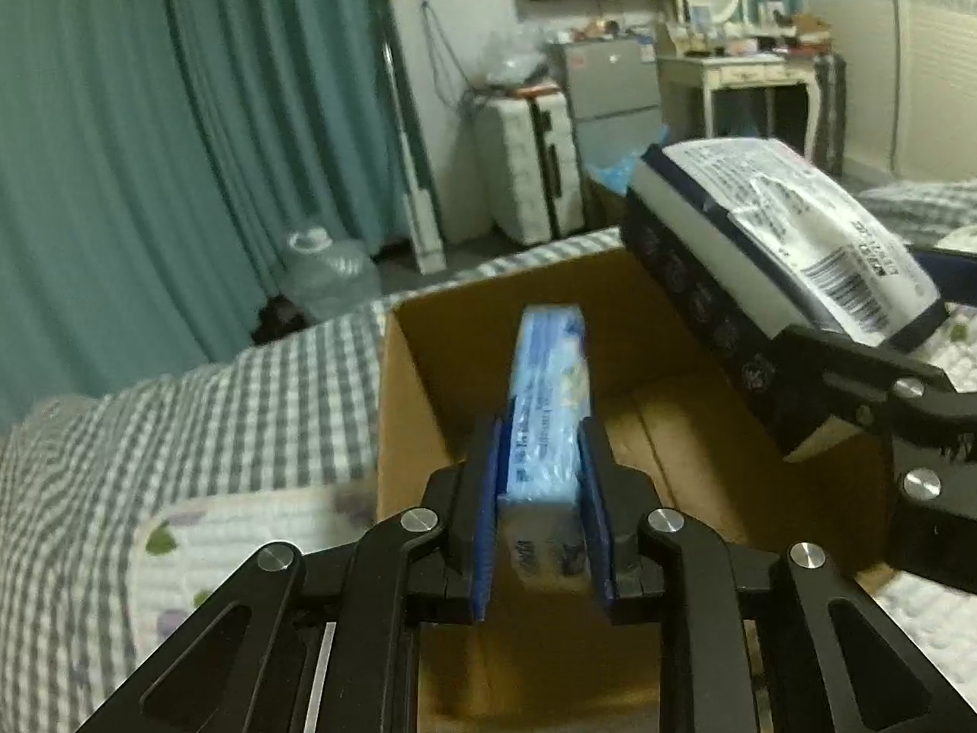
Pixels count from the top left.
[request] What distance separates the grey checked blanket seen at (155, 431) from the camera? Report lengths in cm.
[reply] 29.7
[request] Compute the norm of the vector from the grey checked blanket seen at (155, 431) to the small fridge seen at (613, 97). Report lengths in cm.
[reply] 162.1
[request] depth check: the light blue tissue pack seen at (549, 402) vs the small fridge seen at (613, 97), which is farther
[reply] small fridge
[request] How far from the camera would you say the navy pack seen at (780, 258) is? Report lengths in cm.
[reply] 11.0
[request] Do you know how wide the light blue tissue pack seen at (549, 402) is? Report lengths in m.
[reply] 0.016
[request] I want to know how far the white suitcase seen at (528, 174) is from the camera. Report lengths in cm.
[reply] 155.8
